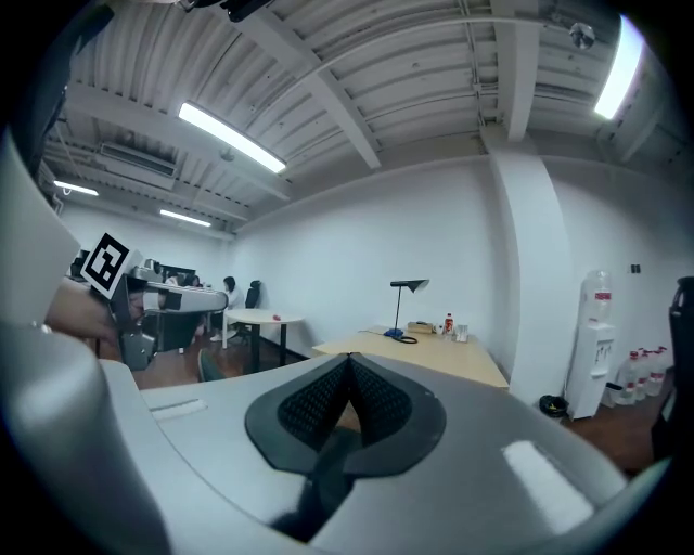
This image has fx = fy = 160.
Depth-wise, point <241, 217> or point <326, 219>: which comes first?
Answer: Point <326, 219>.
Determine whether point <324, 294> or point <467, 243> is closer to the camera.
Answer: Point <467, 243>.
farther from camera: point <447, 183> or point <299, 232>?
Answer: Point <299, 232>.
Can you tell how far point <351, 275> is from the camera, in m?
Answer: Roughly 2.03 m.
